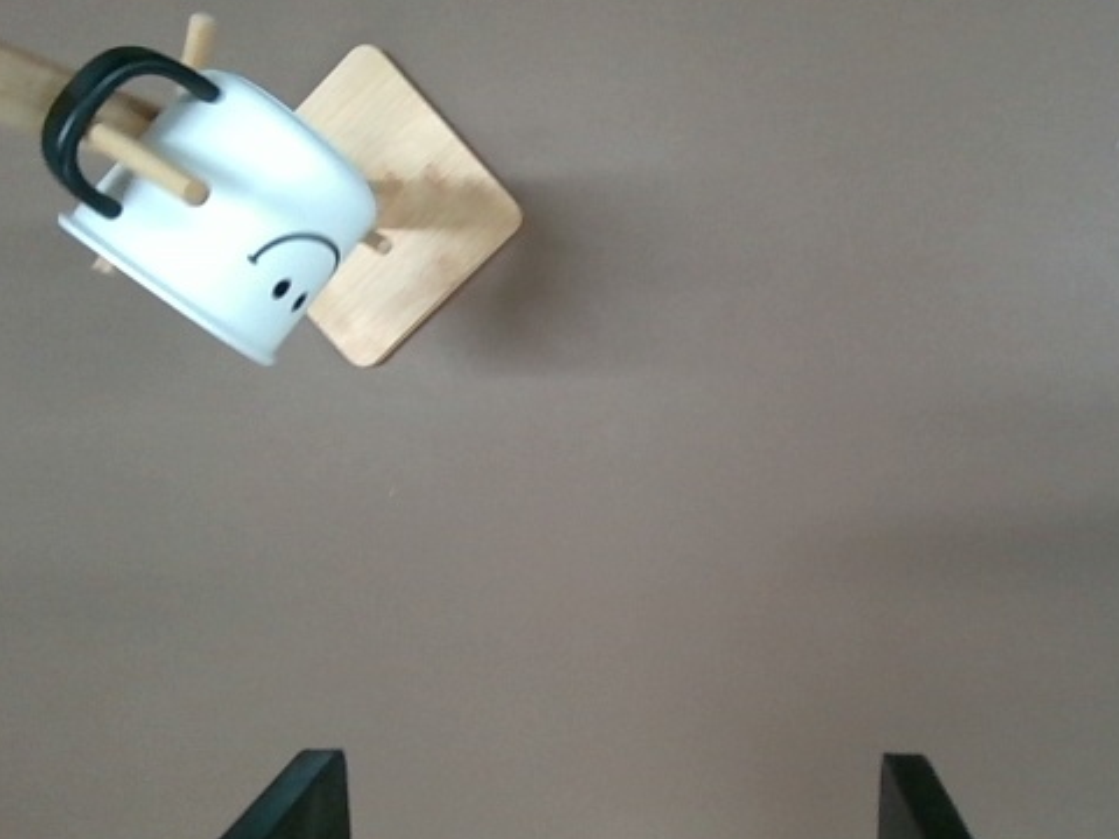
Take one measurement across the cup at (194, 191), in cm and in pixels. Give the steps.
Real span: about 8.5 cm
Opposite edges: (133, 279), (264, 92)
Span in the image = sqrt((264 - 133)^2 + (279 - 92)^2) = 228 px
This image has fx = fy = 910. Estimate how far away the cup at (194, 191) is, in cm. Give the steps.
Distance from the camera = focal length * real span / span in the image = 910 * 8.5 / 228 = 33.9 cm
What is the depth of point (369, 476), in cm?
65.4
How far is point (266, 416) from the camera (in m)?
0.655
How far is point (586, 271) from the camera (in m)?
0.623
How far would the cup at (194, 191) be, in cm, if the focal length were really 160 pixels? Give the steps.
Distance from the camera = focal length * real span / span in the image = 160 * 8.5 / 228 = 6.0 cm
